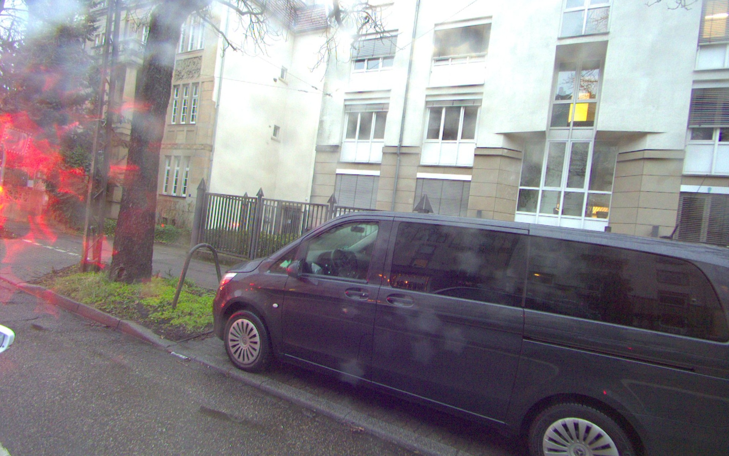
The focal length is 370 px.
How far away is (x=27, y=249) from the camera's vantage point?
987 cm

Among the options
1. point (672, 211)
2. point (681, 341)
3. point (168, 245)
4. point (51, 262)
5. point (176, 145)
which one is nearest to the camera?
point (681, 341)

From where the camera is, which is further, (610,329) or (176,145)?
(176,145)

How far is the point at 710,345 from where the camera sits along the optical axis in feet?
7.71

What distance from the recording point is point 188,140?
21080 mm

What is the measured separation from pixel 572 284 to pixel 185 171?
22480 mm

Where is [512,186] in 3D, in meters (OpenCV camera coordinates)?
(5.25, -1.81, 13.49)

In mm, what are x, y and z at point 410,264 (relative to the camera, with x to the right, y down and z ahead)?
(384, 219, 3230)

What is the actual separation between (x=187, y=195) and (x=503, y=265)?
69.7 ft

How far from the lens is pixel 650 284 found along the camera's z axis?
249cm

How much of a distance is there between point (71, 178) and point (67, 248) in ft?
17.7

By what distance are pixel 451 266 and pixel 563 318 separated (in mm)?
881

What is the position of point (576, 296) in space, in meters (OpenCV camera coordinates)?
(1.51, 0.40, 2.68)

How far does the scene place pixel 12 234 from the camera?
11906mm

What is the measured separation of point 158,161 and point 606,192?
1610 centimetres

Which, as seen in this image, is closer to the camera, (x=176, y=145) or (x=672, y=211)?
(x=672, y=211)

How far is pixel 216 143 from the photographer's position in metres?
21.0

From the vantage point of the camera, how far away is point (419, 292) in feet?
10.5

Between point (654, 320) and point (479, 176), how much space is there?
11711 mm

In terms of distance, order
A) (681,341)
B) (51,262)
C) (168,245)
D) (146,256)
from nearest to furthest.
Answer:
(681,341), (146,256), (51,262), (168,245)

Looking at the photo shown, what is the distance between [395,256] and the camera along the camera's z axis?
3.31m

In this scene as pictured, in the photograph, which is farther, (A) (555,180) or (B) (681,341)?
(A) (555,180)

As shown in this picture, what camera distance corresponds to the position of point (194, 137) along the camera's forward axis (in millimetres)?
20889
